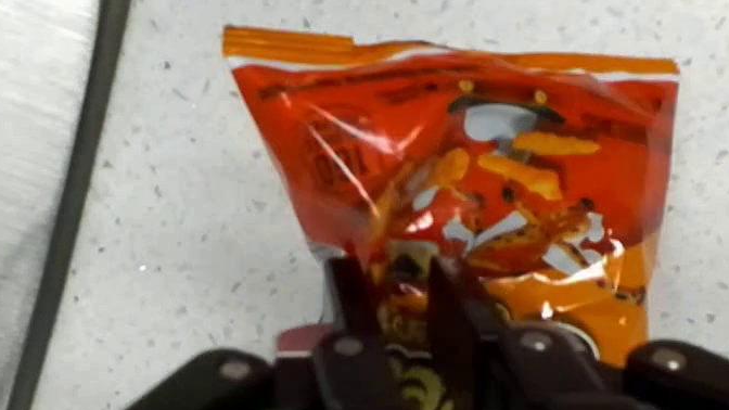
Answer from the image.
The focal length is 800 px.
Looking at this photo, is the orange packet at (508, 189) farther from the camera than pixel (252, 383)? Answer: yes
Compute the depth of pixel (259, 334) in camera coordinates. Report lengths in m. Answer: Maybe 0.236 m.
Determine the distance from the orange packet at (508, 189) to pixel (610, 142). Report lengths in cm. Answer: I'd say 2.4 cm.
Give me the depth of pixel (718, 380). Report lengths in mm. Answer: 122 mm.
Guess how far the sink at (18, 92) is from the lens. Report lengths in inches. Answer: Estimated at 8.2 in.
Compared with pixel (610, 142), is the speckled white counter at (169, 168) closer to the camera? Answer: no
